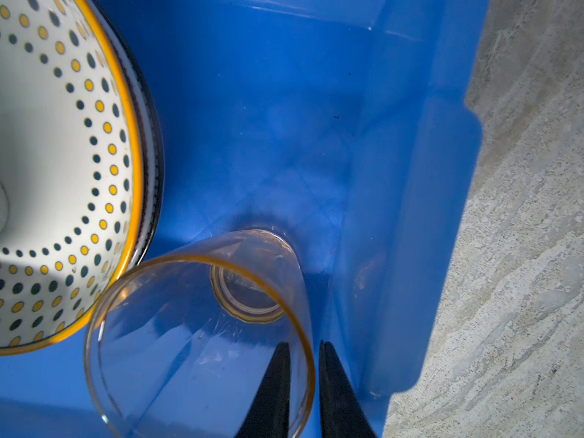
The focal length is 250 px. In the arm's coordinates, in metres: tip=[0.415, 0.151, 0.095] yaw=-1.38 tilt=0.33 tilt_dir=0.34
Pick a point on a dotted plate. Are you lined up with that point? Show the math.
Dotted plate: pixel (38, 114)
Going straight down, the gripper lands at: (305, 274)
Gap right in the picture: about -0.147 m
Gap up in the picture: about 0.095 m
Picture right, in the arm's axes = (cos(yaw), sin(yaw)) = (cos(-1.38), sin(-1.38)) = (0.190, -0.982)
Picture up, in the arm's axes = (-sin(yaw), cos(yaw)) = (0.982, 0.190)
Move = gap right * picture right + gap up * picture up = -0.147 * (0.190, -0.982) + 0.095 * (0.982, 0.190) = (0.065, 0.162) m
Goal = tip + move = (0.415, 0.151) + (0.065, 0.162) = (0.480, 0.313) m
Length of the move = sqrt(0.065^2 + 0.162^2) = 0.175 m
Lined up (within 0.02 m)? 0.175 >= 0.02, so no
